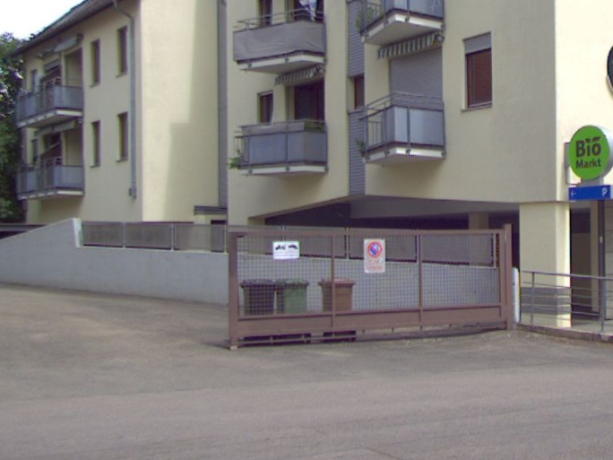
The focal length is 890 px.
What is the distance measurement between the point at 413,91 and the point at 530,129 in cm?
384

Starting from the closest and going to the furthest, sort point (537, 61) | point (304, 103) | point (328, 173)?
point (537, 61) < point (328, 173) < point (304, 103)

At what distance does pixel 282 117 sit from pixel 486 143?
26.8ft

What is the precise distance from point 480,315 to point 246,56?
12333 millimetres

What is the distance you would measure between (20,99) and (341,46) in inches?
697

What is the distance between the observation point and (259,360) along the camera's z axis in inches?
459

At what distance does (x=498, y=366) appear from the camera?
11.1 meters

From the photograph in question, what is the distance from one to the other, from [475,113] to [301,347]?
8.07 metres

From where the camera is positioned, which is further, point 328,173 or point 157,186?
point 157,186

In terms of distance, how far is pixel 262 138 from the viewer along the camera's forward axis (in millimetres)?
23818

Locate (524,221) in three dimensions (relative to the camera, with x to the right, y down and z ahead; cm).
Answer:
(443, -18, 1768)

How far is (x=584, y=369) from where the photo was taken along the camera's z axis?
10.6m

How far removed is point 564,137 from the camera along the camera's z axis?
16934 mm

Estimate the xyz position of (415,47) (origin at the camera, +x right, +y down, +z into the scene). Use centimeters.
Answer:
(252, -403, 2029)

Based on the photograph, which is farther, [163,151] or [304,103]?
[163,151]

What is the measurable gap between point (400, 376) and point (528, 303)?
7.89m

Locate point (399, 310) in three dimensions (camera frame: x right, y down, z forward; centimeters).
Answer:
(145, 119, 1365)

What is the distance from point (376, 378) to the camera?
10.2 meters

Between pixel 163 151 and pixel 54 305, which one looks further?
pixel 163 151

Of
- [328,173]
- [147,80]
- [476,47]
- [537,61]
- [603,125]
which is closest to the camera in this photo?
[603,125]

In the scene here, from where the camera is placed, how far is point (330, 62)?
2328cm

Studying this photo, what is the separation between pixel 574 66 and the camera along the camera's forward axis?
1716 cm

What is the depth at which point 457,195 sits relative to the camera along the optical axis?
1924cm
